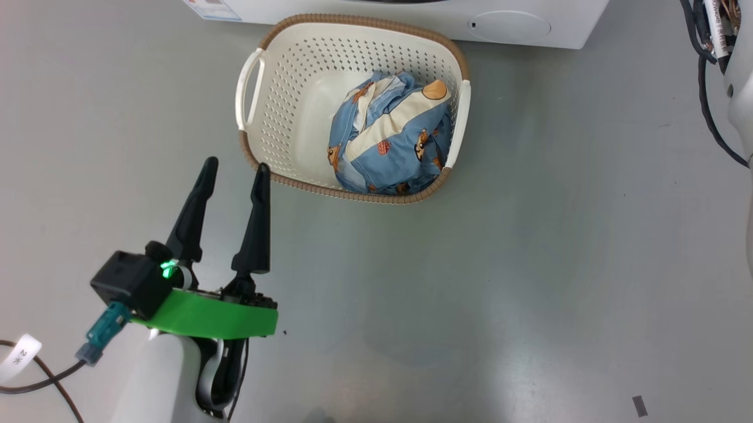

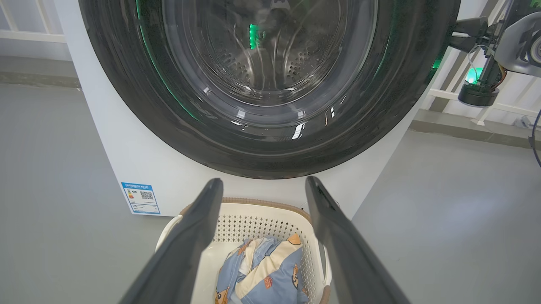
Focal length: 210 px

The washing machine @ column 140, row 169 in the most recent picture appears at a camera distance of 427 millimeters.
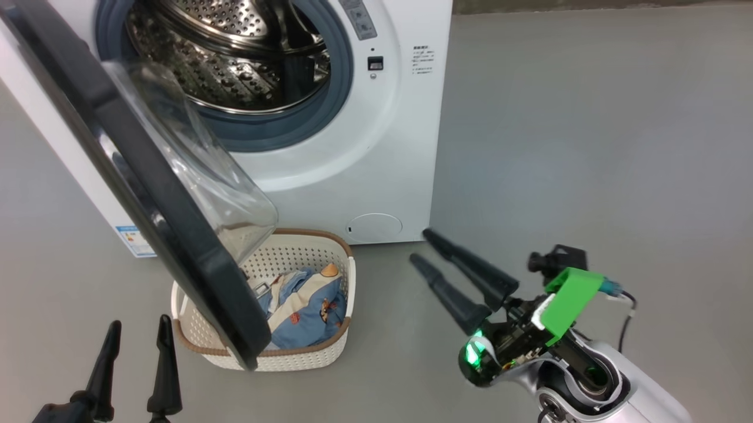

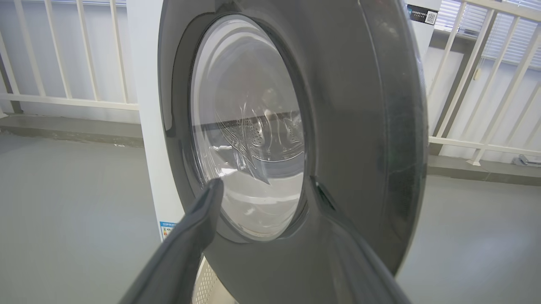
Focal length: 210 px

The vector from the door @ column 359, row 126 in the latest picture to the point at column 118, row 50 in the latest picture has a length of 1390 millimeters.
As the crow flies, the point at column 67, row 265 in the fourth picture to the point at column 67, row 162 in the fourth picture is 687 millimeters.
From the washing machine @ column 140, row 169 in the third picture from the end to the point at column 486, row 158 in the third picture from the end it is 1610 millimeters.
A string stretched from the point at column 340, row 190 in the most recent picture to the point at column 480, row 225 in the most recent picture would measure 1268 millimeters.
